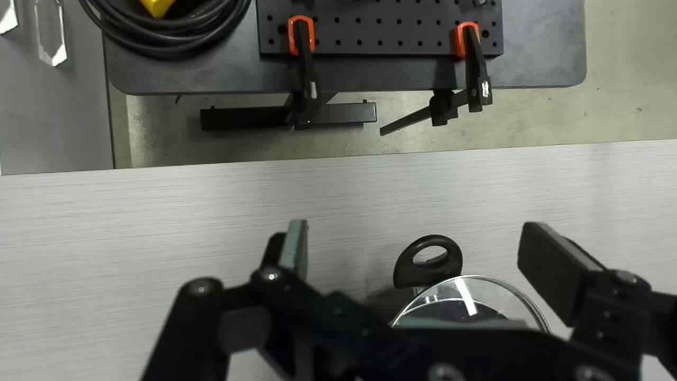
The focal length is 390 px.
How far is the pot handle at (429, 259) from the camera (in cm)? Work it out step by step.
True size ≈ 8.3 cm
Edge pixels: (395, 263), (462, 257)
Apparent size = sqrt((462 - 395)^2 + (263 - 257)^2) = 67 px
Distance from the camera = focal length * true size / apparent size = 390 * 8.3 / 67 = 48.3 cm
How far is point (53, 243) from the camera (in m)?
0.455
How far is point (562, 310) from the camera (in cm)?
13.2
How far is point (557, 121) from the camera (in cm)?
164.4
